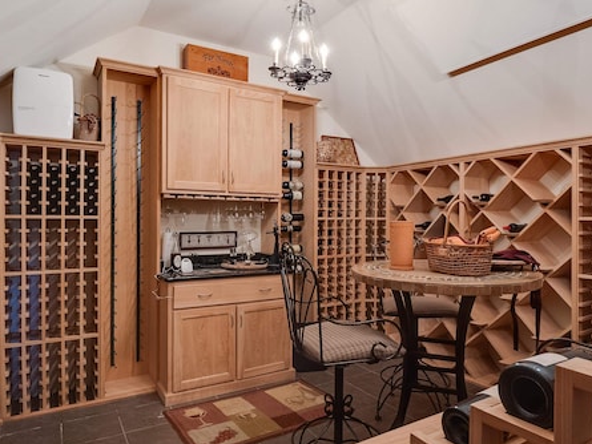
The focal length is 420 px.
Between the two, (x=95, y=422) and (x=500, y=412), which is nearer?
(x=500, y=412)

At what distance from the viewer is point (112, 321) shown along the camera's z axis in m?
3.09

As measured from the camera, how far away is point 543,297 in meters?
2.98

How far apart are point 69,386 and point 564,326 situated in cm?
344

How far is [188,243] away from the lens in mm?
3310

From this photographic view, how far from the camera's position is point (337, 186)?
394cm

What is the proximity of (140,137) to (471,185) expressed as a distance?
261 centimetres

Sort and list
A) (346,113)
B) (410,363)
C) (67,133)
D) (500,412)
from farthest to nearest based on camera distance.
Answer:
(346,113) > (67,133) > (410,363) > (500,412)

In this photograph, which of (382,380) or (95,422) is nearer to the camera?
(95,422)

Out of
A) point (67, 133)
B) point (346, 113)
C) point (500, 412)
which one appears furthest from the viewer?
point (346, 113)

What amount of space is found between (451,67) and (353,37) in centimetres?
82

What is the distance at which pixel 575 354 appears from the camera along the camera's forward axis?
1.12m

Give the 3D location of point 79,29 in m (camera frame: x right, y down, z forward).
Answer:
(-1.35, -1.20, 2.67)

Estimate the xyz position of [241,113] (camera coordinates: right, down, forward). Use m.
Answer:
(-0.42, -0.83, 3.26)

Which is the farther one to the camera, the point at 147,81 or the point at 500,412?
the point at 147,81

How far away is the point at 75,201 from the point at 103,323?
0.86 m

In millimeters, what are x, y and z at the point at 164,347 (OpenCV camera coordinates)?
(-913, 874, 2925)

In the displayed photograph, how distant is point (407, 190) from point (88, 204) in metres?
2.81

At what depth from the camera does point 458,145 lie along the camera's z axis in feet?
11.2

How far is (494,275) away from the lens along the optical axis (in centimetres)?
190

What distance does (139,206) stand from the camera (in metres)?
3.20

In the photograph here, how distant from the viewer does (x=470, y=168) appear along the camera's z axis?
3.29 metres

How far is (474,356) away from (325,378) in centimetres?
120
